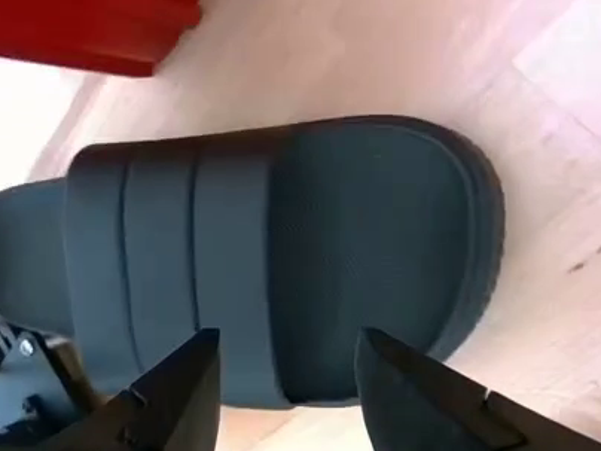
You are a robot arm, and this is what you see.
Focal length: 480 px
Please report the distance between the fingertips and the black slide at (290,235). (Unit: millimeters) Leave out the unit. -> 48
